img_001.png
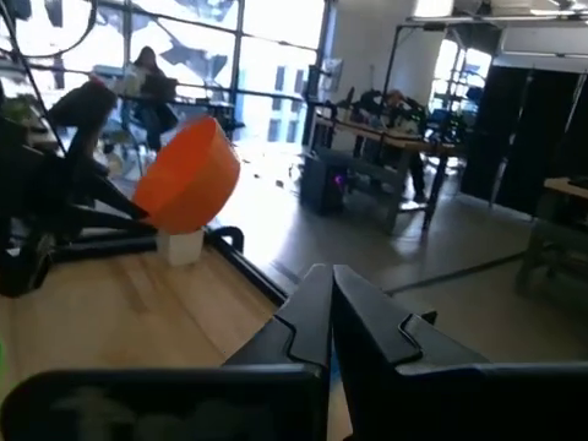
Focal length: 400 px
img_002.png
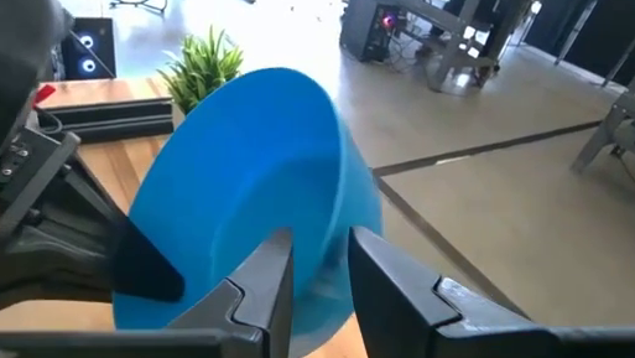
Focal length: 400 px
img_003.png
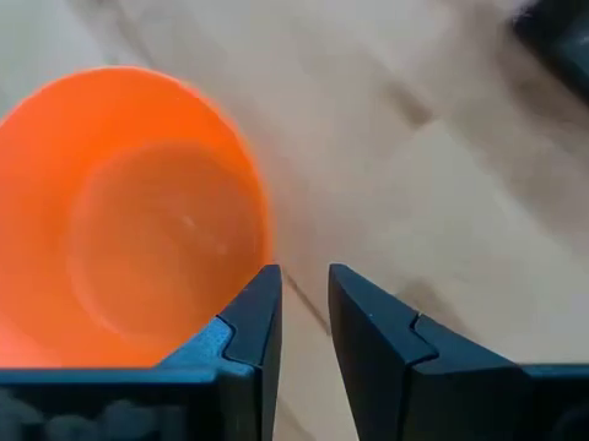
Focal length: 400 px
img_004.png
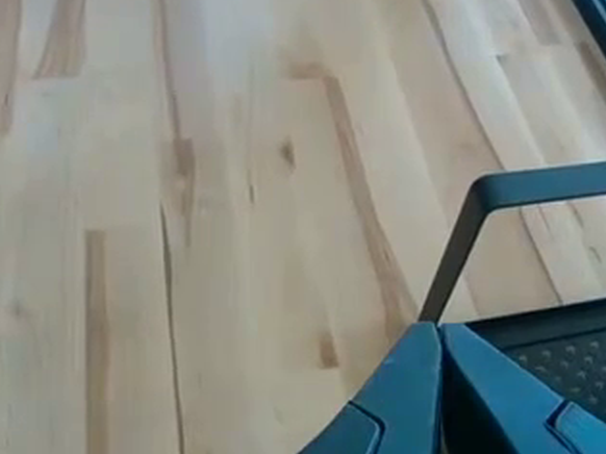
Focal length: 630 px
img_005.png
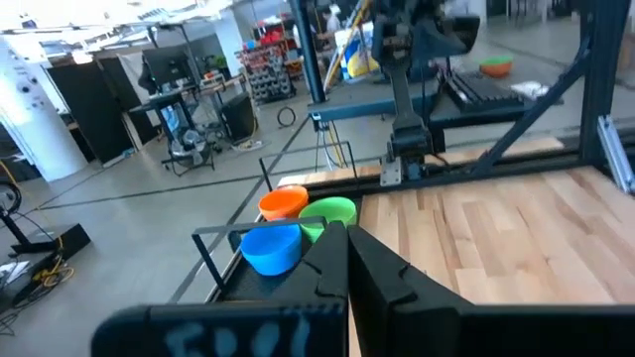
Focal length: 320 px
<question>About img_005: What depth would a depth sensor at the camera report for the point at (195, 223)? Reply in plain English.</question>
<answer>Maybe 2.84 m.</answer>
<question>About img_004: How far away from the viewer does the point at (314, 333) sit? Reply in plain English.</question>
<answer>I'd estimate 0.36 m.</answer>
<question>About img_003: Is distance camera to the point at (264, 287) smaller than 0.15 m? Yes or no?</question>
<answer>Yes.</answer>
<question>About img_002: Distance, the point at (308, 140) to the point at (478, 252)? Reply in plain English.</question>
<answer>Somewhere around 1.84 m.</answer>
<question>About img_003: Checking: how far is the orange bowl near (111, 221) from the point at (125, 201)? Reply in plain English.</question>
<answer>0.01 m or so.</answer>
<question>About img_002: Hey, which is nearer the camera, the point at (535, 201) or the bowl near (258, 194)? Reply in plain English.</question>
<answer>The bowl near (258, 194) is the nearer one.</answer>
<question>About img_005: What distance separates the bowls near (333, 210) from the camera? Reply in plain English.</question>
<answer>0.71 m, roughly.</answer>
